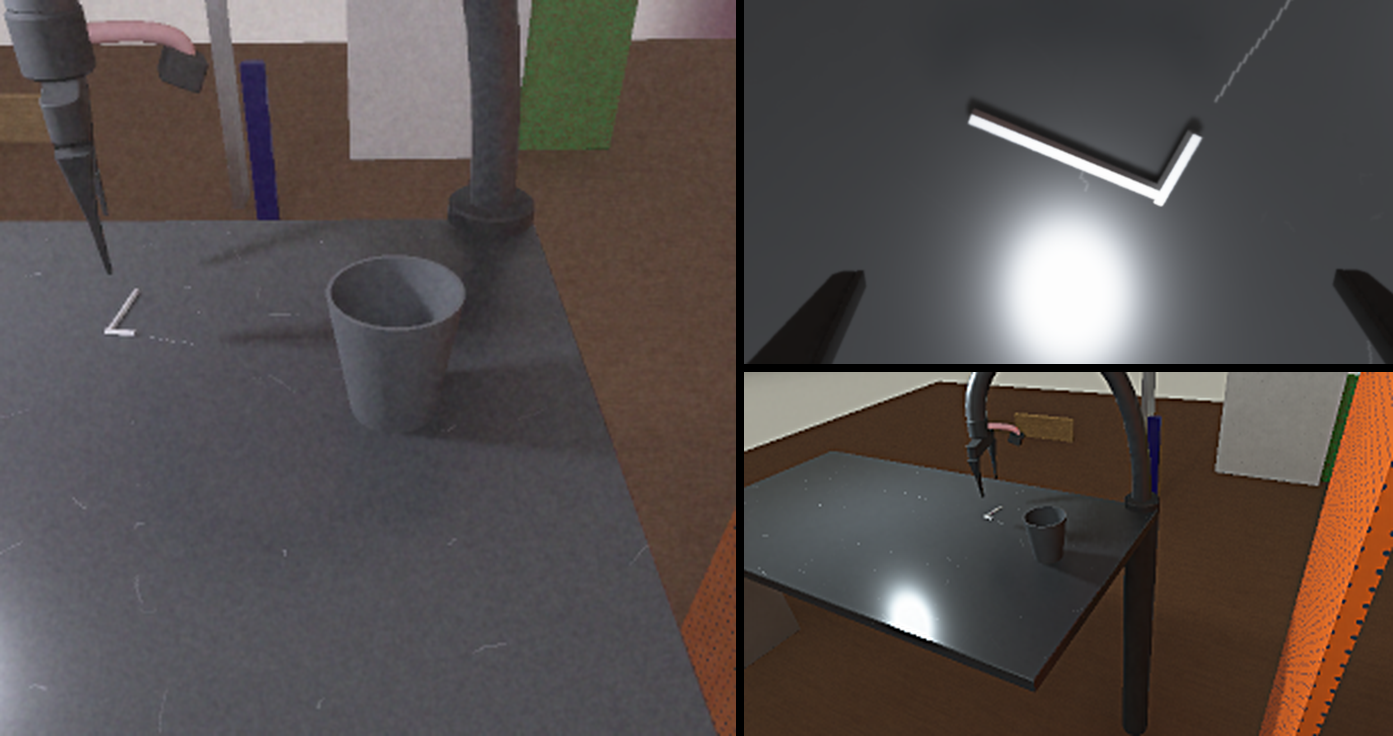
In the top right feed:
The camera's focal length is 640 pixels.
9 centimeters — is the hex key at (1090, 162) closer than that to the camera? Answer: No.
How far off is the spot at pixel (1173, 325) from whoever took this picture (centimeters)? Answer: I'd estimate 23.0 centimeters.
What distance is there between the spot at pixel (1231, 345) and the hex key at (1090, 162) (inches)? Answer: Around 3.6 inches.
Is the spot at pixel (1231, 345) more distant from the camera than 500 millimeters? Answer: No.
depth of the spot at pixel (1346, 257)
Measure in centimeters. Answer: Estimated at 22.0 centimeters.
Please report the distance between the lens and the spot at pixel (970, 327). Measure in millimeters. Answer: Approximately 229 millimeters.
